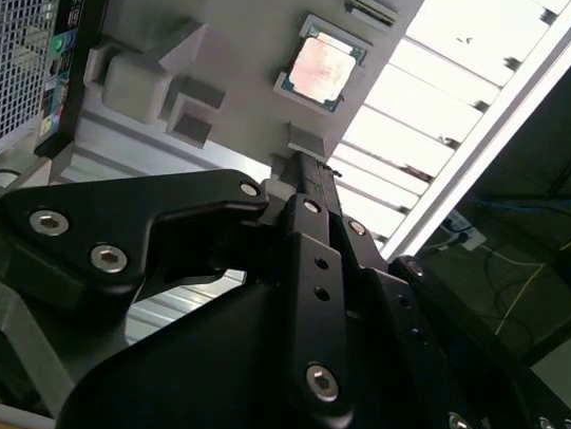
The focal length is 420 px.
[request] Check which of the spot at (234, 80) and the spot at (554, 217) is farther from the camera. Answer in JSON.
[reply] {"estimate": "spot at (554, 217)"}
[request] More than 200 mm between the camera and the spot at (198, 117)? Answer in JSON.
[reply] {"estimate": true}
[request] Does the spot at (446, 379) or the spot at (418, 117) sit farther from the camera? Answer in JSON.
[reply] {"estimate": "spot at (418, 117)"}
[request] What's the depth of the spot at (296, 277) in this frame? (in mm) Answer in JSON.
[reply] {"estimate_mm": 85}
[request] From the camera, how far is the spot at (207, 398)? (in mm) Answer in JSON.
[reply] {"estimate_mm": 62}
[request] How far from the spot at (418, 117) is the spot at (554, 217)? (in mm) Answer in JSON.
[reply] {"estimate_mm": 1258}
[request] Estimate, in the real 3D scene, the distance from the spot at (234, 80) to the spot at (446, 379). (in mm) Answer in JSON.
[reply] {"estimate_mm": 309}
